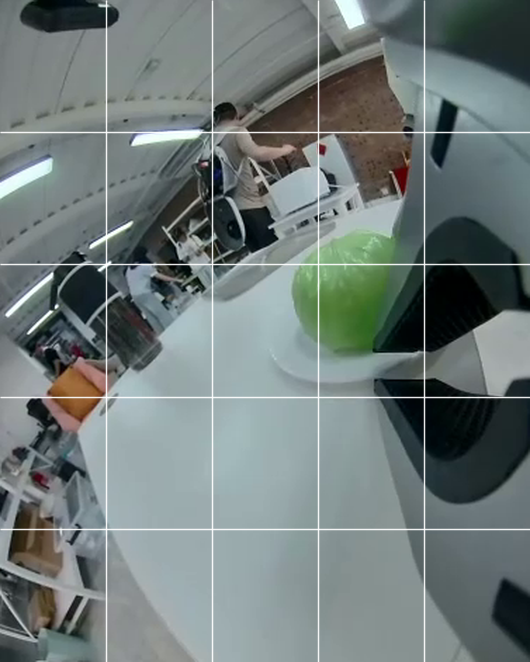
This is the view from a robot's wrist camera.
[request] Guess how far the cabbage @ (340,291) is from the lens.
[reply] 12.3 centimeters.
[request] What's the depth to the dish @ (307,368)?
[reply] 15.7 centimeters.
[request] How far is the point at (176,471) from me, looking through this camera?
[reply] 13.5 centimeters.
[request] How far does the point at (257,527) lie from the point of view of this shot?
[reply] 7.9 centimeters.
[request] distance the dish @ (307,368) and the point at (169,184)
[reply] 572.5 centimeters.
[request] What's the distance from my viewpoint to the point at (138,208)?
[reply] 459.7 centimeters.
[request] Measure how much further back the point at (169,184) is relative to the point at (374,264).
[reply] 410.2 centimeters.
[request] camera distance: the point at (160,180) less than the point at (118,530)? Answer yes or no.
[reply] No.
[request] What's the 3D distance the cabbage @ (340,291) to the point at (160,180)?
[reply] 534.8 centimeters.
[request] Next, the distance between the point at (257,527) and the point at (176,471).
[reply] 8.7 centimeters.
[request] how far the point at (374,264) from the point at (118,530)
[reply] 26.9 centimeters.
